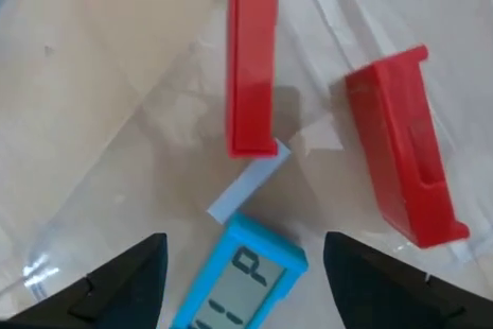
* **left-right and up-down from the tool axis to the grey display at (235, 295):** left by 3 mm and down by 35 mm
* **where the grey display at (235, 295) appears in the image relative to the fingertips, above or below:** below
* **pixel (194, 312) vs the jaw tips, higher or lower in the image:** lower
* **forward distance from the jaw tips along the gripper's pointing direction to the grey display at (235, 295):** 22 mm
